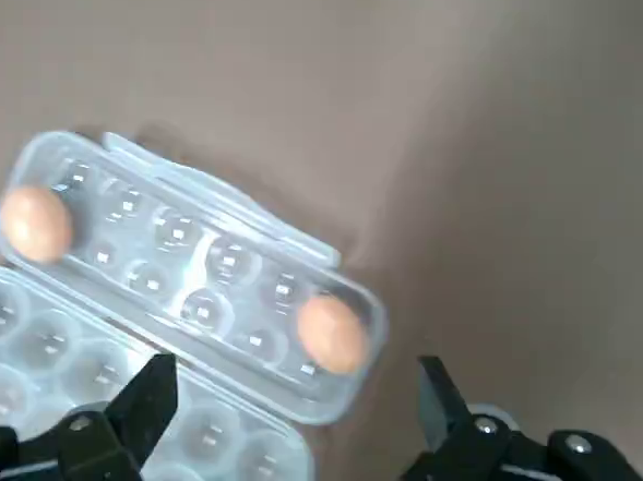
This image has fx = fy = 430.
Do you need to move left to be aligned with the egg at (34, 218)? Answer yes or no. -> yes
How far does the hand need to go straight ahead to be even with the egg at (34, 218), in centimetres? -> 14.9 centimetres
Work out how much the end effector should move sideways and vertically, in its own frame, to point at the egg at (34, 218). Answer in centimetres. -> left by 20.1 centimetres and up by 3.6 centimetres
